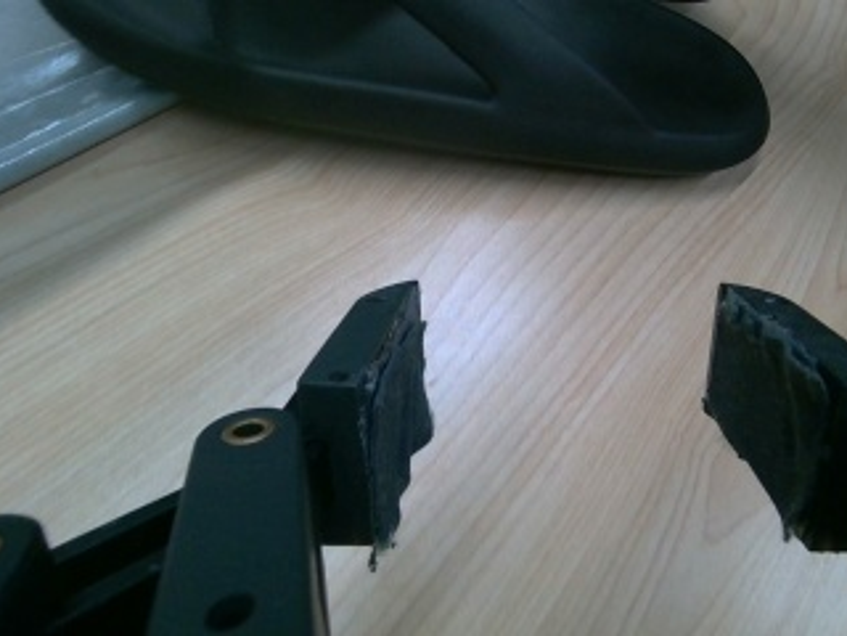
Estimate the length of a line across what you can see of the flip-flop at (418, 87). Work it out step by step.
Real span ≈ 23.3 cm
Edge pixels: (165, 87), (760, 87)
Span in the image = 760 - 165 = 595 px
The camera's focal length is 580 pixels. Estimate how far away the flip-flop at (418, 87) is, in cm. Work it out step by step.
Distance = focal length × real span / span in the image = 580 × 23.3 / 595 = 22.7 cm
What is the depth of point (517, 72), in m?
0.21
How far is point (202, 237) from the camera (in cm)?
18.6
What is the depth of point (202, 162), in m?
0.20
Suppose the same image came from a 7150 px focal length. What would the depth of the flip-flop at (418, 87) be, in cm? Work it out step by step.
Distance = focal length × real span / span in the image = 7150 × 23.3 / 595 = 280.0 cm
